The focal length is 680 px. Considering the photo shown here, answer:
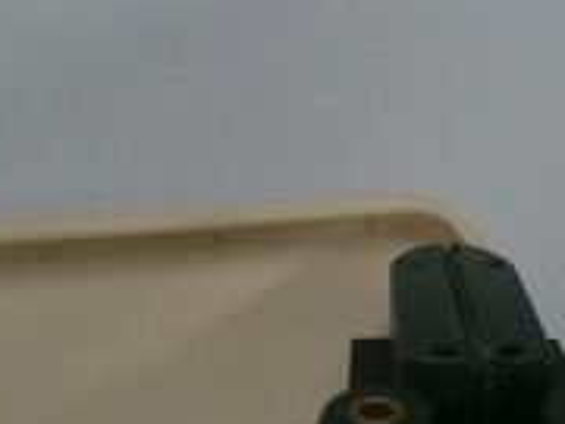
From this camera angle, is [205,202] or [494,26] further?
[494,26]

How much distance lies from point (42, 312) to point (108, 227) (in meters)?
0.017

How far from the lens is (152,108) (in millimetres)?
131

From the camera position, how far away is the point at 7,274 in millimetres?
114

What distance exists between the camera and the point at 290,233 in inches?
4.70

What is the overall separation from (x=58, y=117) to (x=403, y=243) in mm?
65

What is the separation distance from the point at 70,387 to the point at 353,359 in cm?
4.5

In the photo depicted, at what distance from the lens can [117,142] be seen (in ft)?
0.415

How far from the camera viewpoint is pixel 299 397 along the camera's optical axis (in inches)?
4.11

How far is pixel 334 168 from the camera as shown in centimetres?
12.7

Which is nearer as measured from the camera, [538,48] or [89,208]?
[89,208]

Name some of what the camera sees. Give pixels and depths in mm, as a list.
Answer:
- beige tray (26, 391): 105 mm

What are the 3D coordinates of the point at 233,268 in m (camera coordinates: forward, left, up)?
(0.117, 0.008, -0.010)

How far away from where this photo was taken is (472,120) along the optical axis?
13.4 centimetres

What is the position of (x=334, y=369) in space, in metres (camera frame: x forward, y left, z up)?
(0.097, -0.008, -0.023)

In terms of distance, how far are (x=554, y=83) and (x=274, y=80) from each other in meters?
0.059

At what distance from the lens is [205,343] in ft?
0.360

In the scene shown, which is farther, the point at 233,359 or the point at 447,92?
the point at 447,92
